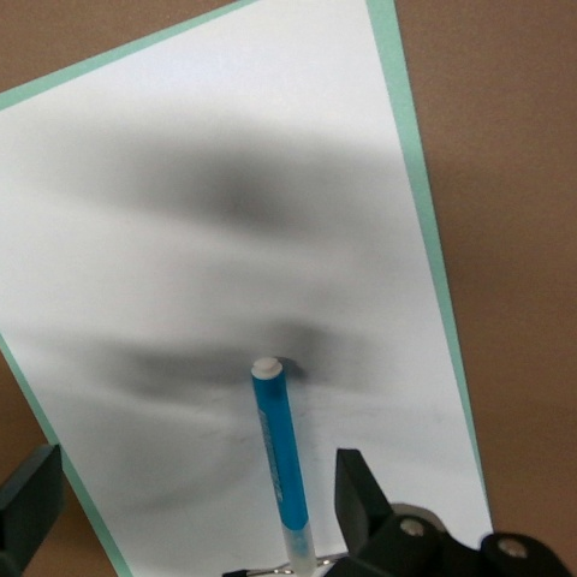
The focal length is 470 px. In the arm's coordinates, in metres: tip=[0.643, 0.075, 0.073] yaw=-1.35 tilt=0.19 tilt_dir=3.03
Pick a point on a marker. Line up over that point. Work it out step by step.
Marker: pixel (269, 384)
Spot straight below the gripper: (220, 364)
Gap right in the picture ≈ 0.025 m
Gap up in the picture ≈ -0.003 m
Picture right, in the arm's axes = (cos(yaw), sin(yaw)) = (cos(-1.35), sin(-1.35)) = (0.219, -0.976)
Picture up, in the arm's axes = (-sin(yaw), cos(yaw)) = (0.976, 0.219)
Move = gap right · picture right + gap up · picture up = 0.025 · (0.219, -0.976) + (-0.003) · (0.976, 0.219) = (0.003, -0.025) m
New position = tip + move = (0.643, 0.075) + (0.003, -0.025) = (0.646, 0.050) m
Length of the move = √(0.003² + (-0.025)²) = 0.025 m
Lined up already (within 0.02 m)? 0.025 ≥ 0.02, so no
